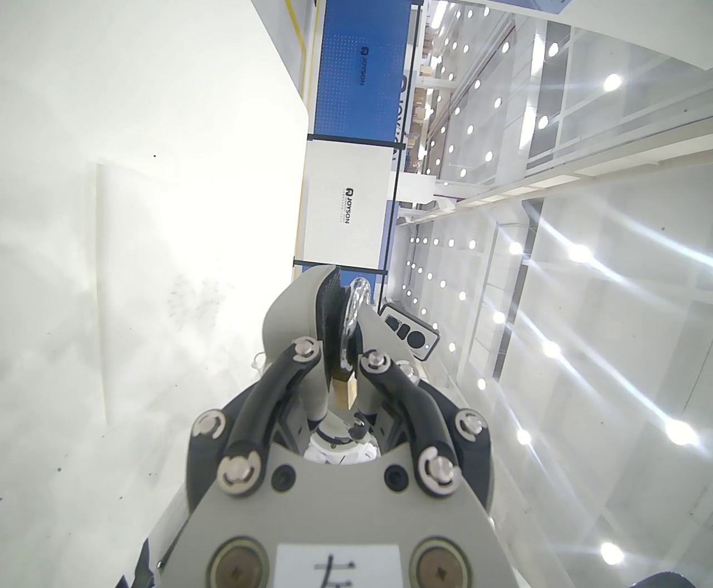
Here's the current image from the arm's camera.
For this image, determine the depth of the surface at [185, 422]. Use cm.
around 31.7 cm
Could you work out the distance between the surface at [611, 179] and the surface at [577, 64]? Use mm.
around 2819 mm
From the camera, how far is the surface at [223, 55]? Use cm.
around 26.4 cm
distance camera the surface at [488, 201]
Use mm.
around 8838 mm
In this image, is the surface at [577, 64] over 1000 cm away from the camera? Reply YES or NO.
NO
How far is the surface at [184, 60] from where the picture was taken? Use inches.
around 8.4 in
